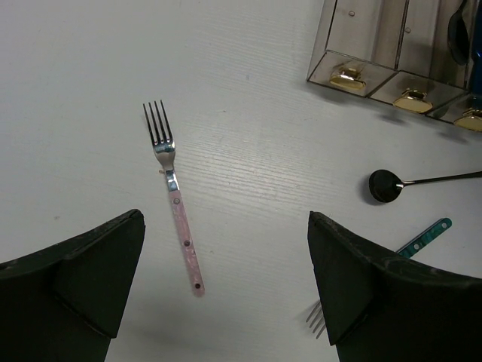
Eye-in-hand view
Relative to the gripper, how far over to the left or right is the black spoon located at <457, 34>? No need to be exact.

23 cm right

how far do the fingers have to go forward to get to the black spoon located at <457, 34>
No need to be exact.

23 cm

